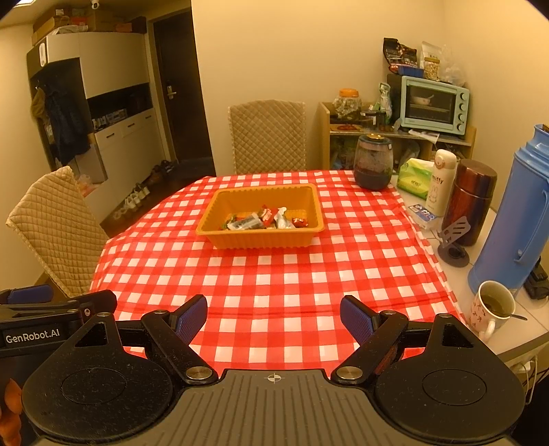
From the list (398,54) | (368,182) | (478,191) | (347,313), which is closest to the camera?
(347,313)

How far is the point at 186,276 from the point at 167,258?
0.292ft

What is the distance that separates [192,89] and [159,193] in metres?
1.41

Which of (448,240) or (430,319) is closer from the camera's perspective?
(430,319)

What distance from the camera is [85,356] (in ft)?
0.17

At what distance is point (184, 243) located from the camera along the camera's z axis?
0.61 meters

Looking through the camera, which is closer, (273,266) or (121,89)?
(273,266)

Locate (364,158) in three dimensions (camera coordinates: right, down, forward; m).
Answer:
(0.272, -0.236, 0.711)

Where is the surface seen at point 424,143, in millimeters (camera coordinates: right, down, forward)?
(833, -519, 1176)

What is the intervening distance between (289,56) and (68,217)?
1.47 metres

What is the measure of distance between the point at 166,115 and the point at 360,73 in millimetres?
2640

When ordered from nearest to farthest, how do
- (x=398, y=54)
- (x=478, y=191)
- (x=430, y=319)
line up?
(x=430, y=319), (x=478, y=191), (x=398, y=54)

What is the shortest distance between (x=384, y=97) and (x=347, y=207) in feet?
3.24

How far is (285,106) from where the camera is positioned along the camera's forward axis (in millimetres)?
1274

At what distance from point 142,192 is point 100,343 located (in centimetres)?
287.2

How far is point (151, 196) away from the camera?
2.60 m

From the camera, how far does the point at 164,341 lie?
7.1 centimetres

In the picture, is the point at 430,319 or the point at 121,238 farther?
the point at 121,238

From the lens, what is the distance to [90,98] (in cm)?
167.2

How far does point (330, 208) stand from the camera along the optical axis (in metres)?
0.69

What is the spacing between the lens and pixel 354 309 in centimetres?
11.1

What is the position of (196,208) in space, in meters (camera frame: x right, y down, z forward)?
(-0.235, -0.088, 0.746)

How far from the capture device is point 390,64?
1135 mm
